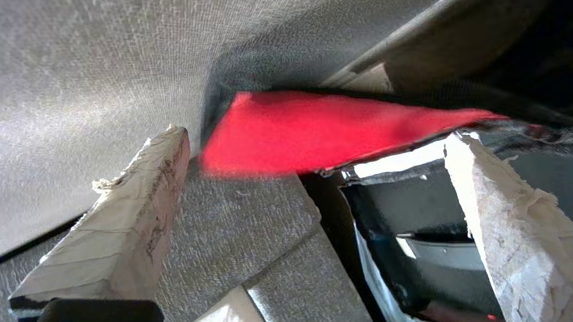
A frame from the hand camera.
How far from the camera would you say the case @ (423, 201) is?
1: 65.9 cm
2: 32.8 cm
2
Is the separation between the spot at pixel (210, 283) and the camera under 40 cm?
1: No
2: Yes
1
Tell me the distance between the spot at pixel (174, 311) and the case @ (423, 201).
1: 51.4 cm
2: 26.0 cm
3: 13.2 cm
1
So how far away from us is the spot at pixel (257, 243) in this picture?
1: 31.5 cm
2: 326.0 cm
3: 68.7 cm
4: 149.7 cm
3
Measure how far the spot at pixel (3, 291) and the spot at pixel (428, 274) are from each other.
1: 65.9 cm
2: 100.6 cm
1
